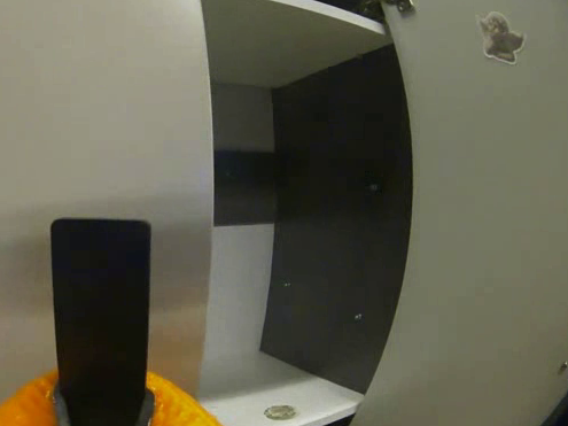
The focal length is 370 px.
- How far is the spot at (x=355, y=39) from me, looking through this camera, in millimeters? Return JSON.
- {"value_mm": 326}
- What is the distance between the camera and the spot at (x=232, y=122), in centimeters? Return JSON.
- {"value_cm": 48.9}
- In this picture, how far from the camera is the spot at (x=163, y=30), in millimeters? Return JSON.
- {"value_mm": 176}
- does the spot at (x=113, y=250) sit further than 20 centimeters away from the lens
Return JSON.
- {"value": false}
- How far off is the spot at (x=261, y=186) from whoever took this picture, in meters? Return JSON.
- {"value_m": 0.515}
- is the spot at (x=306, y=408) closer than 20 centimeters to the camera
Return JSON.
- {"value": false}
